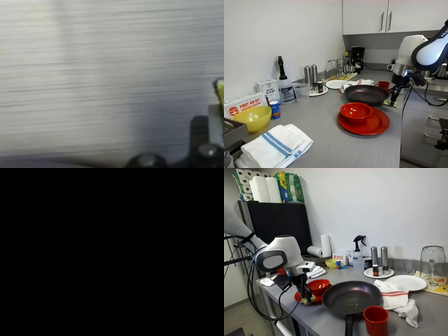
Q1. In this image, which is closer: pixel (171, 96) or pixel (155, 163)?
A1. Pixel (155, 163)

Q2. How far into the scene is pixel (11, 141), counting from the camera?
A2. Around 267 mm

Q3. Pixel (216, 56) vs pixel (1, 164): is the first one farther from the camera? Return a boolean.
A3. False

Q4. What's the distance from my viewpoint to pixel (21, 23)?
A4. Around 230 mm

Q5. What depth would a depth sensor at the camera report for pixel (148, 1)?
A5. Around 210 mm

